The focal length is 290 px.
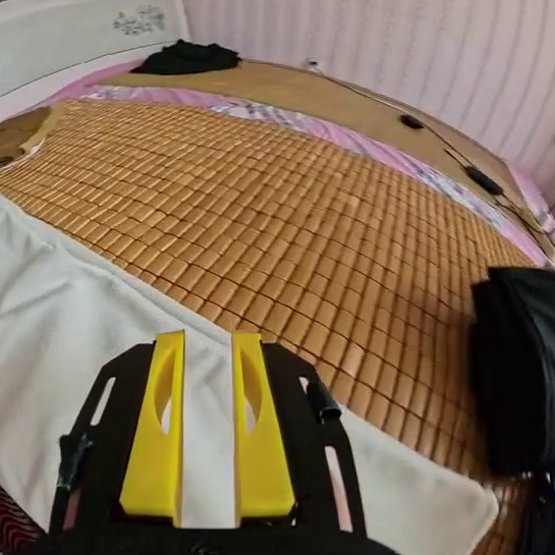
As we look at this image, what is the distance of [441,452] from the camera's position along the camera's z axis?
26.3 cm

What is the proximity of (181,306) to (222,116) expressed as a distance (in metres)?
0.67

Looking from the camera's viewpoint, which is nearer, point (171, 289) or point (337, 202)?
point (171, 289)

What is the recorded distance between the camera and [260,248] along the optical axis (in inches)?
16.12

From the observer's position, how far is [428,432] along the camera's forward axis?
0.906ft

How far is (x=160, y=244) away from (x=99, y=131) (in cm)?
54.6

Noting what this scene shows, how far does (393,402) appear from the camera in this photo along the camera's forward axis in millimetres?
292

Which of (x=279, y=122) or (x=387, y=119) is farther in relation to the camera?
(x=387, y=119)

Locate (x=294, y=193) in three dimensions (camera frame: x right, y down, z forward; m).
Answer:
(0.034, -0.151, 0.522)

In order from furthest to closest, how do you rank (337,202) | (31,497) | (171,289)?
(337,202)
(171,289)
(31,497)

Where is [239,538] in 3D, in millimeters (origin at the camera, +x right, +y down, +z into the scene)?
(-4, 48, 39)

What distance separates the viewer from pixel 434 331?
1.229ft

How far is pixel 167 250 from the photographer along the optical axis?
0.38 metres

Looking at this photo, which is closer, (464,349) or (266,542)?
(266,542)

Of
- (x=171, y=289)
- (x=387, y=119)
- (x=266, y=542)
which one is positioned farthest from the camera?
(x=387, y=119)

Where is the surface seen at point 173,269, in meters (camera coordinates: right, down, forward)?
(-0.134, -0.013, 0.358)

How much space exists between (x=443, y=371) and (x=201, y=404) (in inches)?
12.01

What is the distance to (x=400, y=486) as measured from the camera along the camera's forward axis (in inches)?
9.08

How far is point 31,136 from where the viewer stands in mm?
560

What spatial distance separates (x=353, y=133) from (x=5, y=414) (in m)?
1.00

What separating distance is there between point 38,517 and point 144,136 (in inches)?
30.23

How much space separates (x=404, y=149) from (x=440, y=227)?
426 millimetres

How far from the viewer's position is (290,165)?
0.59 metres
